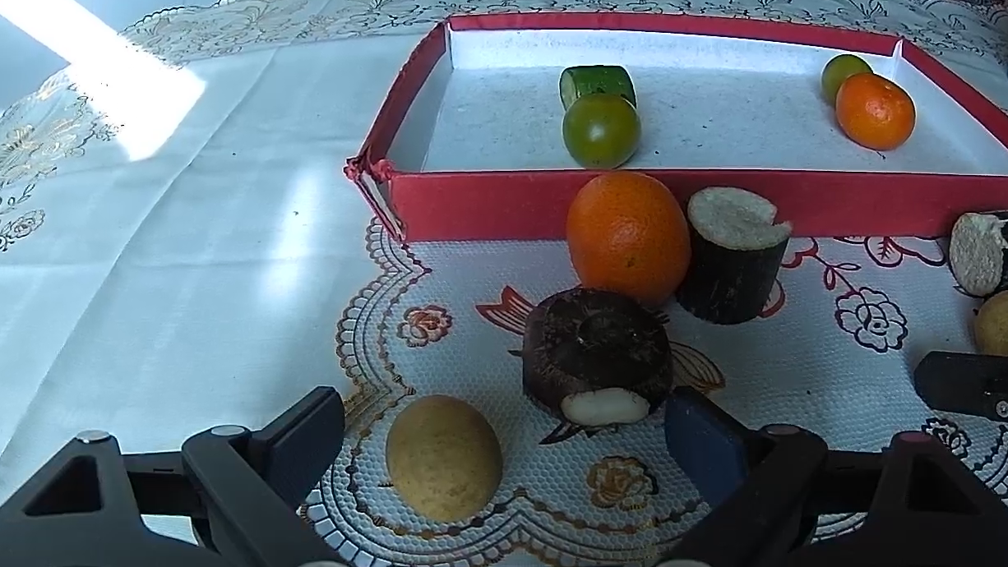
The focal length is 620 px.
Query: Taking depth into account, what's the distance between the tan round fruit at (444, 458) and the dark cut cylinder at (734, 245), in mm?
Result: 104 mm.
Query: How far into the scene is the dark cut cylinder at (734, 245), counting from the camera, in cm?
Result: 17.5 cm.
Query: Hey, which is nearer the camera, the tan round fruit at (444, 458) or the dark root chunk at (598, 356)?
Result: The tan round fruit.
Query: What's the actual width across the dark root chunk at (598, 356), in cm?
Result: 3.9 cm.
